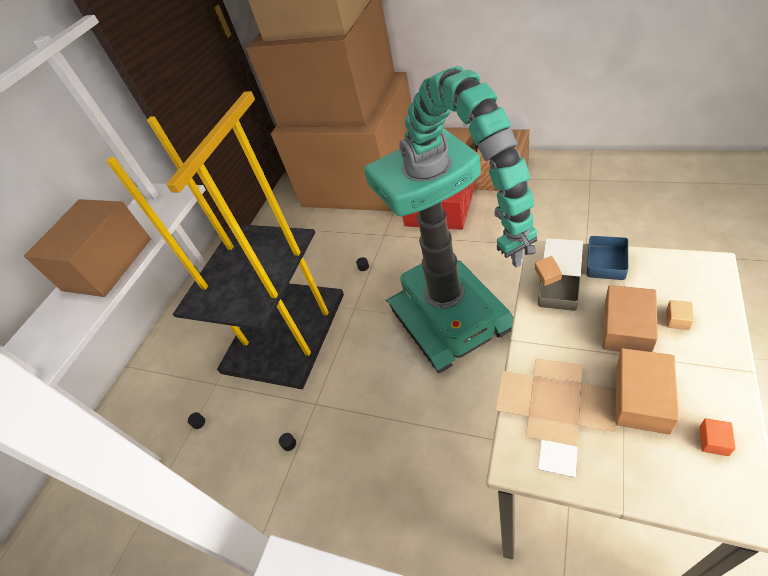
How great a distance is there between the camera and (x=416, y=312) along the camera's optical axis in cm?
252.1

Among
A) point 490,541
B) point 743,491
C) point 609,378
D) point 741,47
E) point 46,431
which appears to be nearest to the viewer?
point 46,431

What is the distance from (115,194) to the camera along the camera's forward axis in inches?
105.81

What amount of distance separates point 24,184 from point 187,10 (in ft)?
4.296

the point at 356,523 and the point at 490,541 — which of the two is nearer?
the point at 490,541

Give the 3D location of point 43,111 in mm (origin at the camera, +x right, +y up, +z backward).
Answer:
(-1585, 821, -2281)

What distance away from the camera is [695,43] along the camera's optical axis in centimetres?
262.2

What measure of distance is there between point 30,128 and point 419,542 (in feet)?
8.151

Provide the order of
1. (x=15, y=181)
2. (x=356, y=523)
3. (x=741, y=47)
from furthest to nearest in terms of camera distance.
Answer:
(x=741, y=47), (x=15, y=181), (x=356, y=523)

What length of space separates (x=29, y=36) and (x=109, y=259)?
1.124 m

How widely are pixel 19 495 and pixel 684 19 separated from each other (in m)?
4.094

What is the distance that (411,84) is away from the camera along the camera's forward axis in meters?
3.283

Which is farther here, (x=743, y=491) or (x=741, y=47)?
(x=741, y=47)

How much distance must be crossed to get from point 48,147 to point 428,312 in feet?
6.453

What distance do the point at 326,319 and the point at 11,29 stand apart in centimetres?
190.6

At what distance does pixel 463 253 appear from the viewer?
9.511 feet

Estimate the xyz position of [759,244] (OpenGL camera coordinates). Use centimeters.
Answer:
(193.6, 22.4, -252.6)

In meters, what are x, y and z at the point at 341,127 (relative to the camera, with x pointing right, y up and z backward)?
(-0.254, 0.961, -2.934)

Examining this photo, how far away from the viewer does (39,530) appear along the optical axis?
2.304 m

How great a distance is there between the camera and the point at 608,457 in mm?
1251

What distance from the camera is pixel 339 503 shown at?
6.912 ft

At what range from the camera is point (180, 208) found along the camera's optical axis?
2.310 meters
